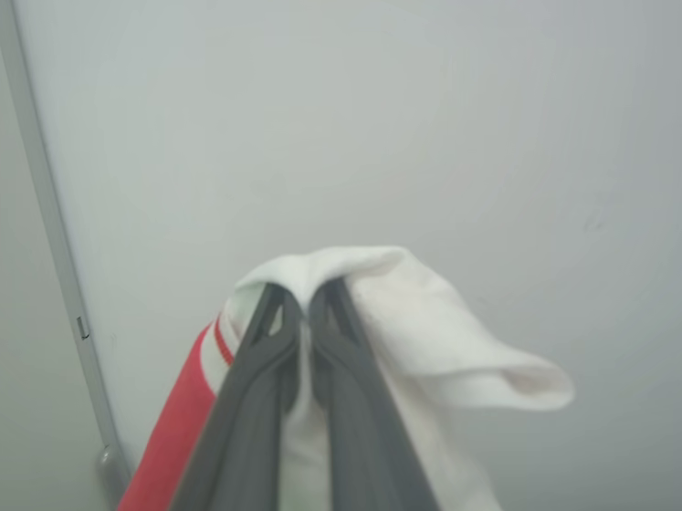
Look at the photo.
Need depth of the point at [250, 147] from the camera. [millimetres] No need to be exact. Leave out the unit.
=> 539
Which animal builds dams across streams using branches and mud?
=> The beaver
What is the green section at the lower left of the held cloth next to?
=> The section at the lower left of the held cloth is red, not green, and it is next to the white part.
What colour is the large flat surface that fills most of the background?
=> Pale grey or off-white
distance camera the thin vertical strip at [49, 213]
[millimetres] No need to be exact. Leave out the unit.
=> 568
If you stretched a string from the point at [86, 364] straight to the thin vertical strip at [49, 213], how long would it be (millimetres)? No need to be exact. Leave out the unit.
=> 230
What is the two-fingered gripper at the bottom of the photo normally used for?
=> It is used for grasping and holding objects.
